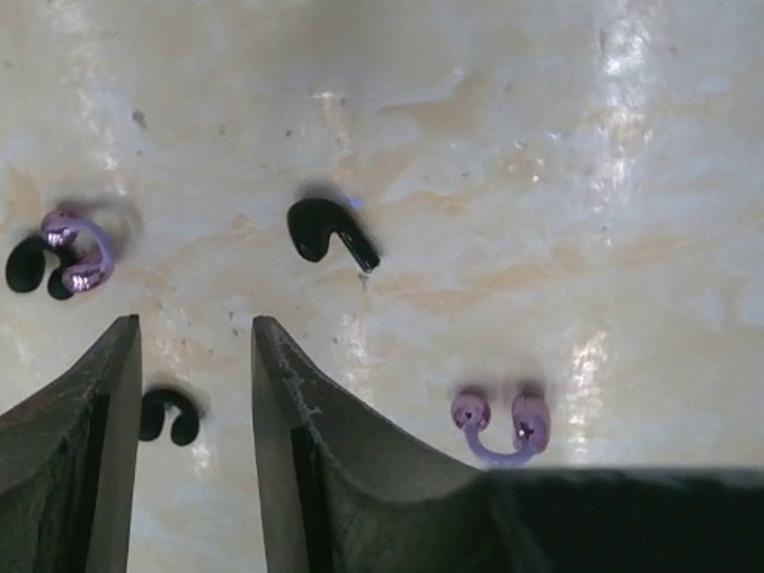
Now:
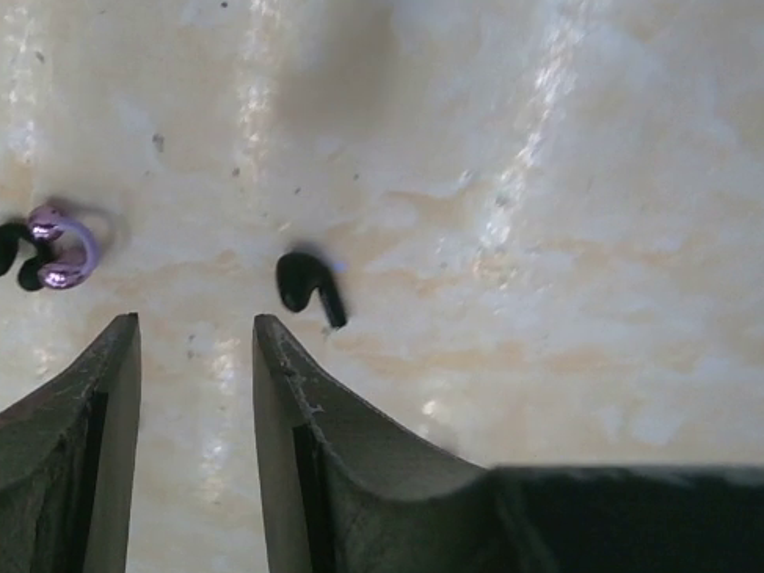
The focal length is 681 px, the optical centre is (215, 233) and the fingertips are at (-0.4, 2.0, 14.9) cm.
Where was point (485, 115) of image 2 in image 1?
out of view
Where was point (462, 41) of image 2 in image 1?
out of view
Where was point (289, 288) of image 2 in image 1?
[304, 239]
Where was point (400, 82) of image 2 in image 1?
out of view
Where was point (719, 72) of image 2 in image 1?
out of view
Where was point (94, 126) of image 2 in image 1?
[75, 119]
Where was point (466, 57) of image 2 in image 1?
out of view
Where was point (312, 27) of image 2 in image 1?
out of view
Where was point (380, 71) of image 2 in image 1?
out of view
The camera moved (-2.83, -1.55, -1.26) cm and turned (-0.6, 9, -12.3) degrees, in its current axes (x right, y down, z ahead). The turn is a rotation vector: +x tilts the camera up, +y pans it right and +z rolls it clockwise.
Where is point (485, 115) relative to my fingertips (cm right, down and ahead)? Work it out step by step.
Same point in image 1: out of view, so can't triangulate
Depth by eye: about 17.9 cm
Right of the camera = (x - centre x) * depth / focal length = (485 - 215) * 17.9 / 681 = 7.1 cm
Down from the camera = (y - centre y) * depth / focal length = (115 - 233) * 17.9 / 681 = -3.1 cm
From the fingertips = (right, down, depth) - fingertips = (7.1, -3.1, 17.9) - (-0.4, 2.0, 14.9) = (7.5, -5.1, 3.0) cm
Is that point where the fingertips would close? no
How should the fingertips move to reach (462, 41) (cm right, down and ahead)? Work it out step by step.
Same point in image 1: out of view, so can't triangulate
Depth by eye: about 17.1 cm
Right of the camera = (x - centre x) * depth / focal length = (462 - 215) * 17.1 / 681 = 6.2 cm
Down from the camera = (y - centre y) * depth / focal length = (41 - 233) * 17.1 / 681 = -4.8 cm
From the fingertips = (right, down, depth) - fingertips = (6.2, -4.8, 17.1) - (-0.4, 2.0, 14.9) = (6.6, -6.8, 2.2) cm
Is that point where the fingertips would close? no
